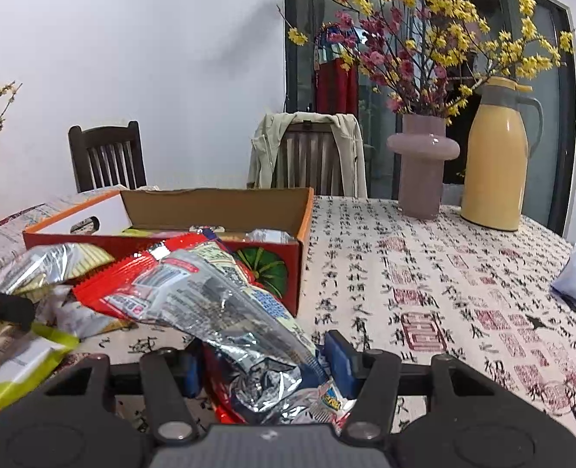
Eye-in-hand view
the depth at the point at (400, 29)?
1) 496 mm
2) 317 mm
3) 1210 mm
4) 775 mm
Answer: 1
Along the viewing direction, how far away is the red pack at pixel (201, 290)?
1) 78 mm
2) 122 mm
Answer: 2
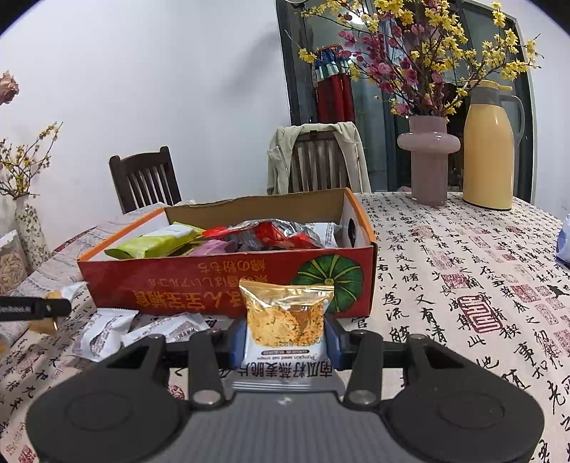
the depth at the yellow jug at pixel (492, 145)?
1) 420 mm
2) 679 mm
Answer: 1
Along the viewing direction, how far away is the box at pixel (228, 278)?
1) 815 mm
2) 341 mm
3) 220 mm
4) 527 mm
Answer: 3
